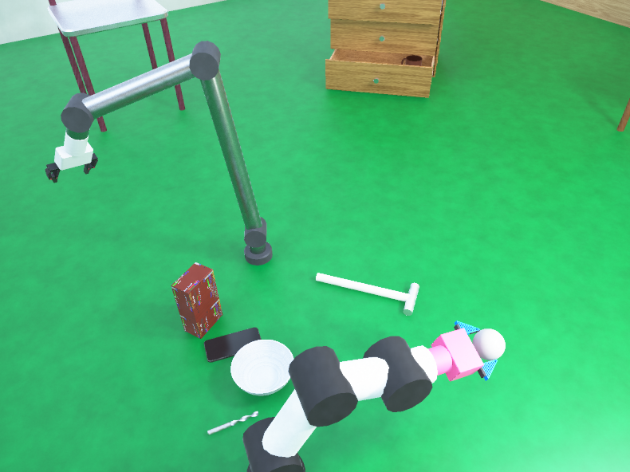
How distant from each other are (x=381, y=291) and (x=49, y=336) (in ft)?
3.177

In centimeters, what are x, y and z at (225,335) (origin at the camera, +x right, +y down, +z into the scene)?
(-25.2, 27.9, 142.7)

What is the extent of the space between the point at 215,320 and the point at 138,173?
894mm

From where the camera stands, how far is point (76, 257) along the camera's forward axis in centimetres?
169.5

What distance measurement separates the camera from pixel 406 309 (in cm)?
146.1

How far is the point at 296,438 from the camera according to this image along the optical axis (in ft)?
3.181

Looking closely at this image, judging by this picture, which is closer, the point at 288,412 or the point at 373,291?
the point at 288,412

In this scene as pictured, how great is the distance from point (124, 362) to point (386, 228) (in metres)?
0.939

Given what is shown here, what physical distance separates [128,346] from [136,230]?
1.679ft

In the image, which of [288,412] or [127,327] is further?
[127,327]

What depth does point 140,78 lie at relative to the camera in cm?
121.9

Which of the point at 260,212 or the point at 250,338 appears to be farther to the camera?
the point at 260,212

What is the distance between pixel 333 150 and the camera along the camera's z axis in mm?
2167

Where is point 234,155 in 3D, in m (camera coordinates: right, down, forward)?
(-0.222, -0.222, 1.389)

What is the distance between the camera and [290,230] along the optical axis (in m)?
1.774

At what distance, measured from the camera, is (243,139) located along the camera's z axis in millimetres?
2256

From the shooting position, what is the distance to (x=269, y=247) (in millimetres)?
1659

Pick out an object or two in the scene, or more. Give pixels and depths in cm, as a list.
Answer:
- phone [230, 344]: 140.4 cm
- ball [489, 344]: 105.8 cm
- box [197, 300]: 135.0 cm
- bowl [261, 367]: 135.0 cm
